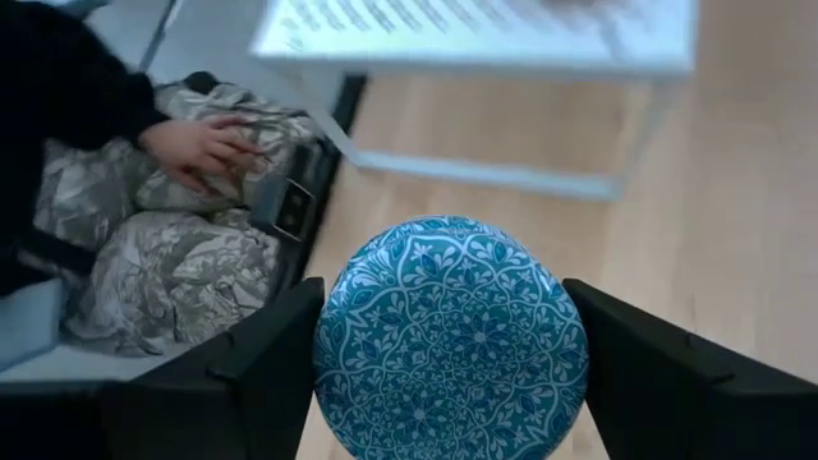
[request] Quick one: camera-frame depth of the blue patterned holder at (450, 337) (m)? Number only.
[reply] 0.083
